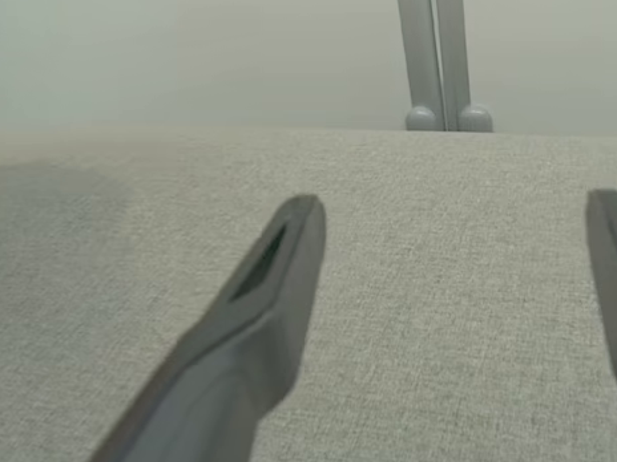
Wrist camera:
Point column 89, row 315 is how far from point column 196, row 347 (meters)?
It's about 0.265 meters.
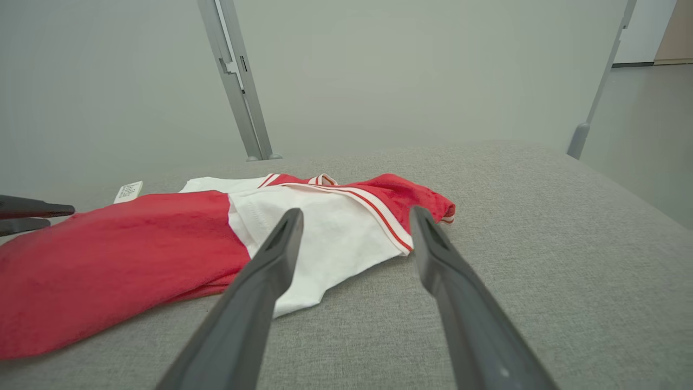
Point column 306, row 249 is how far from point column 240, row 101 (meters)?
It's about 0.609 meters.
